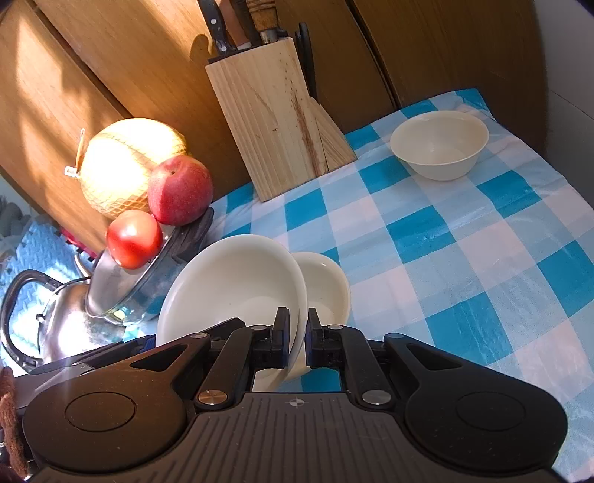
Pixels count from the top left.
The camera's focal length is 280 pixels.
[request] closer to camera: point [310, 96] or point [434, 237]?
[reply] Point [434, 237], it seems.
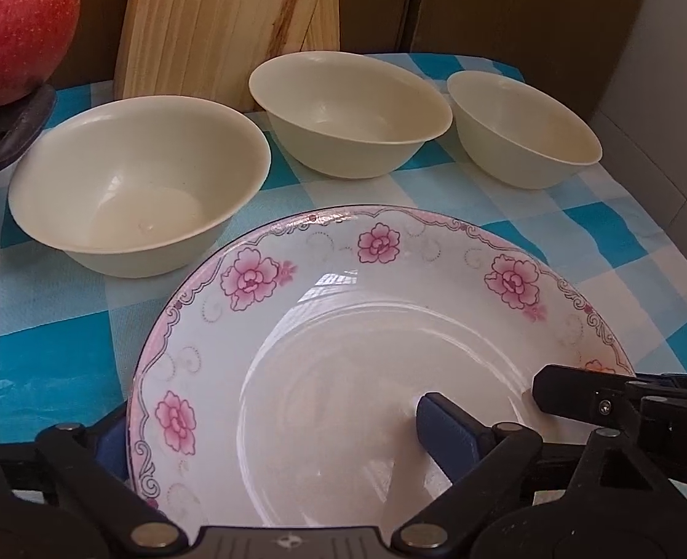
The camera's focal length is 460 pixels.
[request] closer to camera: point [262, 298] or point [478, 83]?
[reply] Point [262, 298], it seems.
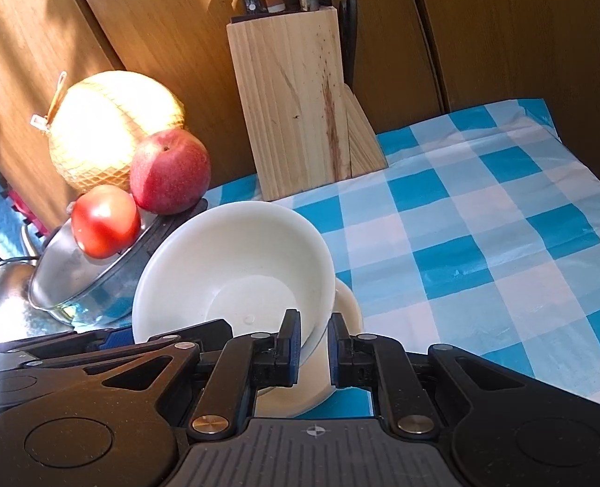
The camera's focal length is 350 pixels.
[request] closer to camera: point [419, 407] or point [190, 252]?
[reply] Point [419, 407], it seems.
